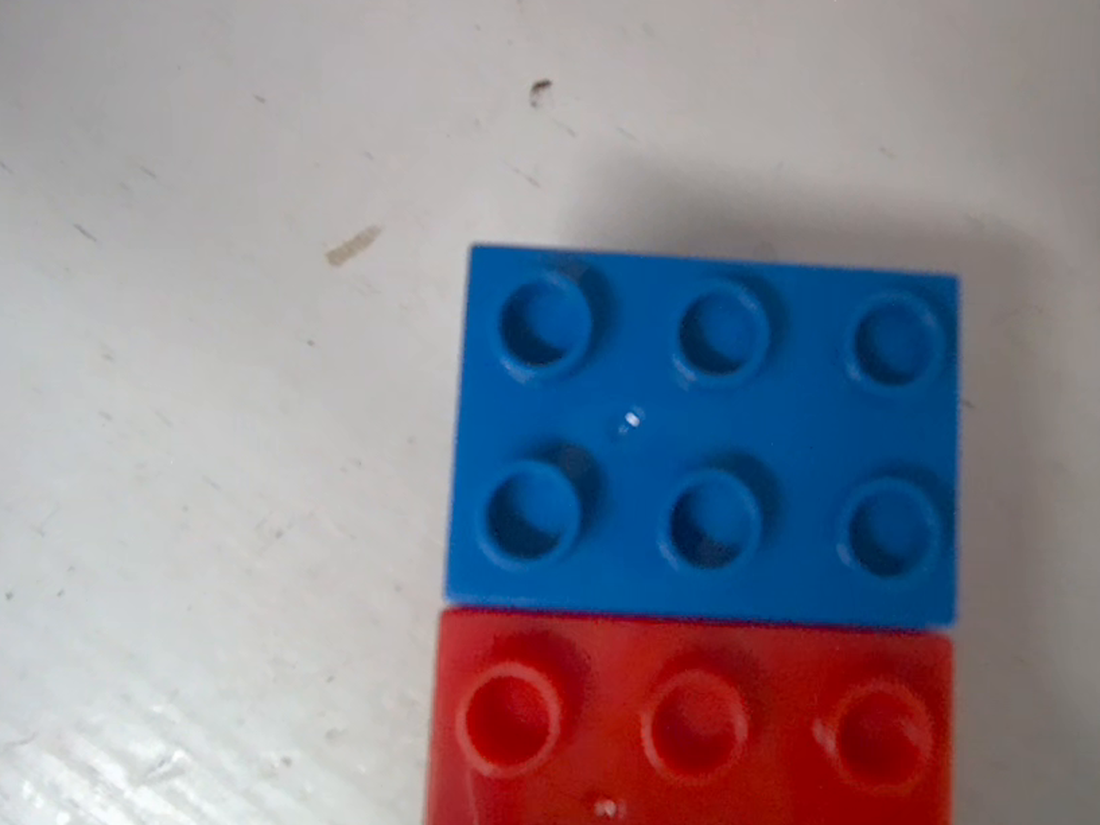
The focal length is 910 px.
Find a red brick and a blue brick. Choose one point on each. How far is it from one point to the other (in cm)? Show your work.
Red brick: pixel (688, 804), depth: about 7.6 cm
Blue brick: pixel (704, 434), depth: about 8.0 cm
Gap across the image: about 2.9 cm
Depth gap = 8.0 - 7.6 = 0.4 cm
Straight-line distance = sqrt(gap across the image^2 + depth gap^2) = sqrt(2.9^2 + 0.4^2) = 2.9 cm
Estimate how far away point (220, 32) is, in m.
0.106
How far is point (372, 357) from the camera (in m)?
0.108
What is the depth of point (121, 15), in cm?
10.6
